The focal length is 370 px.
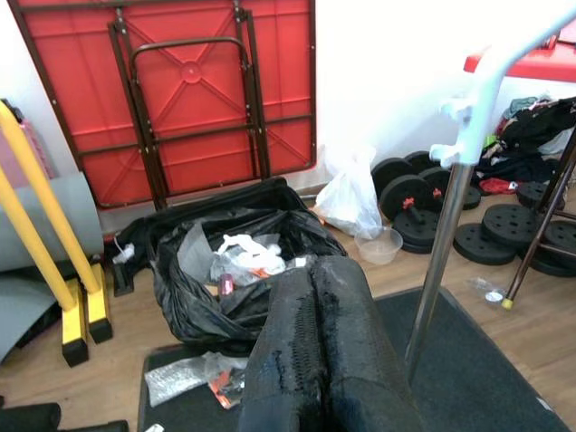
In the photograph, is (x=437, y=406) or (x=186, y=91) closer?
(x=437, y=406)

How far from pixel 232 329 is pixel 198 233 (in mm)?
304

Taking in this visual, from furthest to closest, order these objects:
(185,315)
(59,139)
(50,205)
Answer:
(59,139)
(50,205)
(185,315)

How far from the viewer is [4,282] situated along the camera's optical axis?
1.053 metres

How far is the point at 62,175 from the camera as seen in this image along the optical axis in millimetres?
1237

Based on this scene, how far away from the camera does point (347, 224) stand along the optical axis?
4.534ft

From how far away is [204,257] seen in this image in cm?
102.7

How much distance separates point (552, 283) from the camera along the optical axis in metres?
1.161

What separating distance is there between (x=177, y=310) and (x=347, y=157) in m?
0.870

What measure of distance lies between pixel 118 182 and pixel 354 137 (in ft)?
2.994

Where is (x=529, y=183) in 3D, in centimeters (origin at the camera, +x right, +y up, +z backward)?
(104.4, 14.1, -156.5)

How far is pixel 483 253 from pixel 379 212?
39.5cm

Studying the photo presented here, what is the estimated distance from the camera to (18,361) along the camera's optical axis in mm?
1025

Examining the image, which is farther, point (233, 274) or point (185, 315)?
point (233, 274)

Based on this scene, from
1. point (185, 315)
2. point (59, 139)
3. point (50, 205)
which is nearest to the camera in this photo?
point (185, 315)

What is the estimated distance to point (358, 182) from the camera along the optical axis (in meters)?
1.371

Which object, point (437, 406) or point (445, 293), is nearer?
point (437, 406)

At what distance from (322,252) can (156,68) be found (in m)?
0.755

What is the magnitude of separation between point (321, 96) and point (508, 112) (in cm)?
101.2

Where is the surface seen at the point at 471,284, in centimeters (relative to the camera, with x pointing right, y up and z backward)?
(59.1, -22.1, -117.2)

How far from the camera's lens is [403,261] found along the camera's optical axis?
1280mm

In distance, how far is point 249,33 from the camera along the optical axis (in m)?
1.134

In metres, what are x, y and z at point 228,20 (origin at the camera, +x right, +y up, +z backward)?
(-0.182, 0.604, -1.130)
